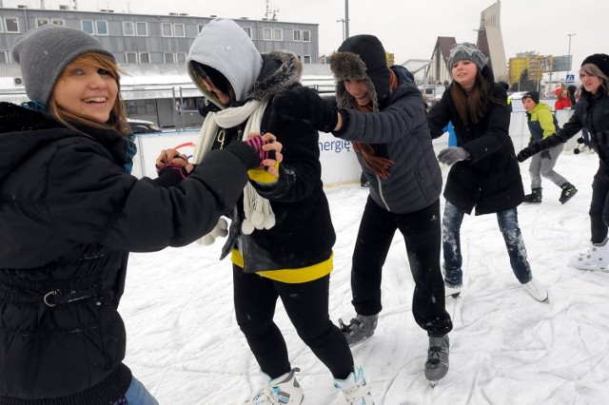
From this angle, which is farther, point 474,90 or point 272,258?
point 474,90

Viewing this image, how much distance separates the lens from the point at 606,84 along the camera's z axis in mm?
3441

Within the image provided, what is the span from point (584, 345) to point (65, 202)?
9.73 feet

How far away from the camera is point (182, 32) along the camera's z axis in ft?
103

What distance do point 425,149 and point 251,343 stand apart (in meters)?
1.36

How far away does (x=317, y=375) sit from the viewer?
2580 millimetres

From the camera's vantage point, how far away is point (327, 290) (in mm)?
2002

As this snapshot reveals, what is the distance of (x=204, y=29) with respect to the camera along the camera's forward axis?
1.75 meters

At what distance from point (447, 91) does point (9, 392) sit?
2900 mm

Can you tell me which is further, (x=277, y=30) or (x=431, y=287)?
(x=277, y=30)

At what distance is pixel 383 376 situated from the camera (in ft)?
8.32

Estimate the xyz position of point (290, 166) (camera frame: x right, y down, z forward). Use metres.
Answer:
(-0.05, -0.13, 1.68)

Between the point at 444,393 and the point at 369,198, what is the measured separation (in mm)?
1162

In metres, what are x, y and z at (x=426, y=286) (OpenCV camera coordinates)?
(0.69, 0.47, 2.49)

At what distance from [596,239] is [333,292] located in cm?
237

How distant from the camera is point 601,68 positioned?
11.2ft

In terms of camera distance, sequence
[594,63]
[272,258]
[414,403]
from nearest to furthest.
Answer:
[272,258], [414,403], [594,63]

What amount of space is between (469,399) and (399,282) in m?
1.58

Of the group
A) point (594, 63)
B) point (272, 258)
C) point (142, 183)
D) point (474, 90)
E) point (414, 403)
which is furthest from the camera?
point (594, 63)

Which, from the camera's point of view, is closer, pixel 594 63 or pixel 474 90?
pixel 474 90

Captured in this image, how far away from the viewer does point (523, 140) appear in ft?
36.5

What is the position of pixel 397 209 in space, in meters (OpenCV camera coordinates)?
(0.51, 0.04, 2.44)

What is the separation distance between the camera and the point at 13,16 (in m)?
28.4
